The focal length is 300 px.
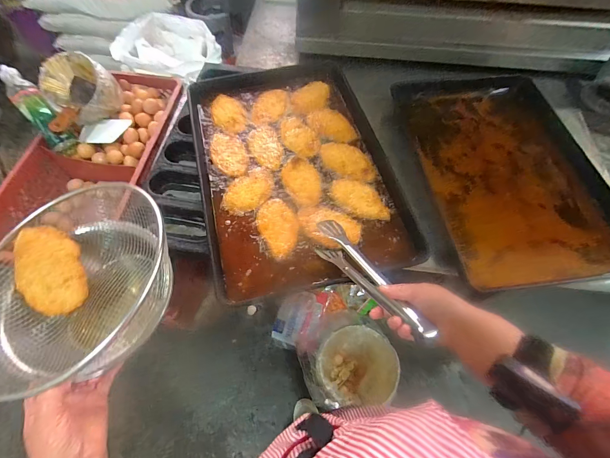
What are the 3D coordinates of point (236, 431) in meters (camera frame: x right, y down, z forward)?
(-0.263, 0.769, 1.090)

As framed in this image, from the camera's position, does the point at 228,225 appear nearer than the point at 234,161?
Yes

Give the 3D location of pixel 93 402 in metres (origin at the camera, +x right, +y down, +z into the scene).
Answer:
(-0.254, 0.208, 0.336)

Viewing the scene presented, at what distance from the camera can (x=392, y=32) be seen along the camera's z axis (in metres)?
0.922

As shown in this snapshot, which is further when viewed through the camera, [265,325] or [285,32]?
[265,325]

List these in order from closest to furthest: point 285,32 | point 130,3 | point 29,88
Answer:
point 29,88
point 285,32
point 130,3

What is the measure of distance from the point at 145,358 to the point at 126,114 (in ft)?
3.090

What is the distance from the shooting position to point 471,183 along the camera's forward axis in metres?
0.767

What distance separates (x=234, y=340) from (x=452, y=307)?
41.17 inches

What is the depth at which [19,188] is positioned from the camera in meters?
0.753

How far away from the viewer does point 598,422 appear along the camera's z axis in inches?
11.84

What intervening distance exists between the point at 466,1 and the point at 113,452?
1890 mm

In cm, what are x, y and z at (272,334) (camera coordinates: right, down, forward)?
(-14.5, 45.8, 127.7)

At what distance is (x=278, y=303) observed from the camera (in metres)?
1.294

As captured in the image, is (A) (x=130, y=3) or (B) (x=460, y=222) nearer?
(B) (x=460, y=222)

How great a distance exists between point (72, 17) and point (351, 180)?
1.798 metres

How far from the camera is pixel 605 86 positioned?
93.3cm

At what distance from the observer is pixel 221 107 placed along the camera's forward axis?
30.25 inches

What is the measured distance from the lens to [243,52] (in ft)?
3.476

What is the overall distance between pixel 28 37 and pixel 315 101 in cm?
210.2

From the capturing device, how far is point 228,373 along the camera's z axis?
117.5cm

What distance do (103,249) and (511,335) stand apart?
539 mm

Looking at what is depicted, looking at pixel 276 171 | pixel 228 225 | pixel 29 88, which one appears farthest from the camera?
pixel 29 88
